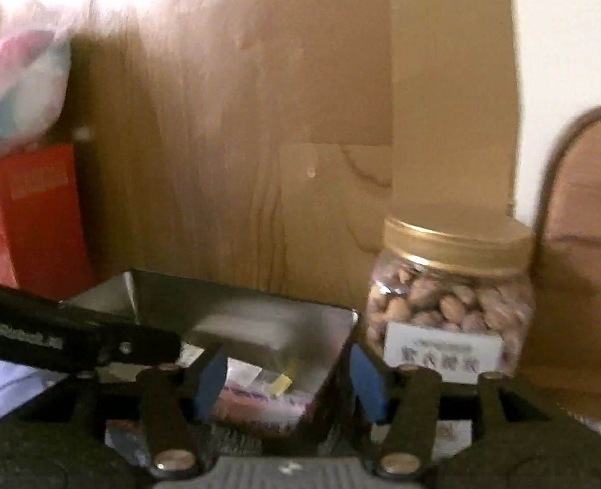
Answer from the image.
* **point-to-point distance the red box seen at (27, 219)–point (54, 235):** 4.0 centimetres
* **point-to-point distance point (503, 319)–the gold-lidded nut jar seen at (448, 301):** 3.1 centimetres
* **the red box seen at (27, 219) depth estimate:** 31.1 centimetres
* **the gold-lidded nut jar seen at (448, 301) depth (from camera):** 18.3 centimetres
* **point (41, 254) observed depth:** 33.3 centimetres
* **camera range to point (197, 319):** 30.2 centimetres
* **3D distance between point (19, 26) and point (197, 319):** 51.8 centimetres
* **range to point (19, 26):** 37.9 centimetres
